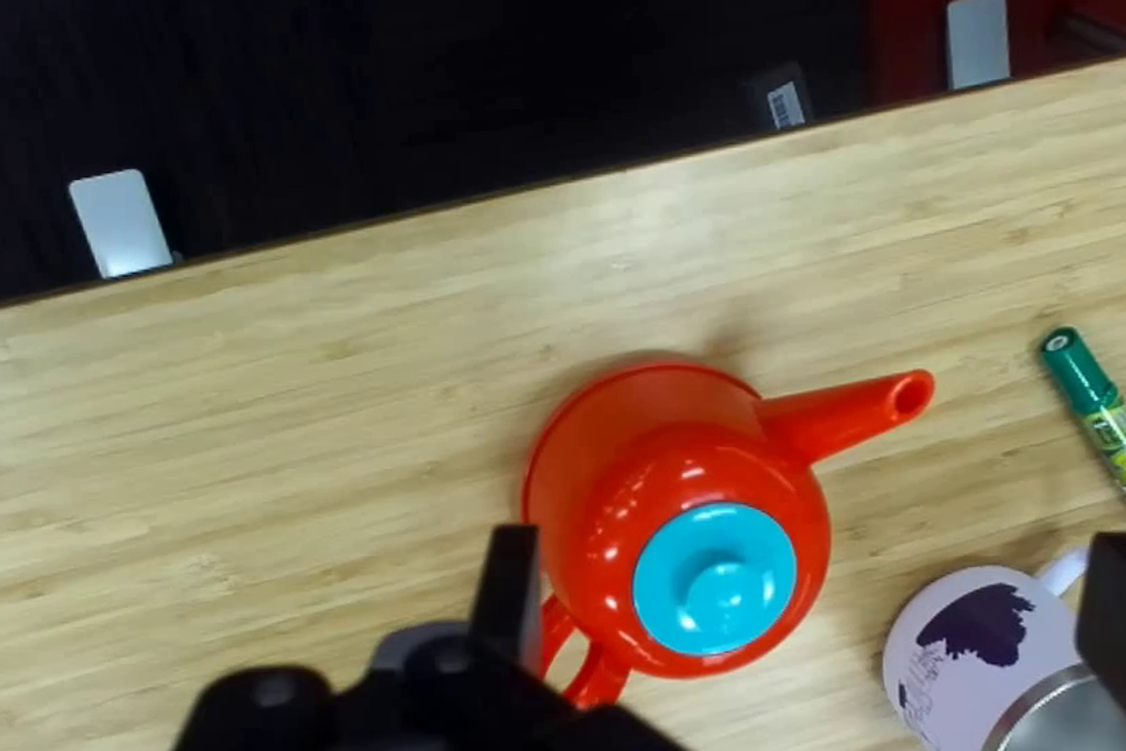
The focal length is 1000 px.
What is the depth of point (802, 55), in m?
1.395
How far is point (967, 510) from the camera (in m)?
0.461
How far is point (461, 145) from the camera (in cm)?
133.2
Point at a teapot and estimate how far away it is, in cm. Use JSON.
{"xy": [670, 488], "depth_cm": 33.3}
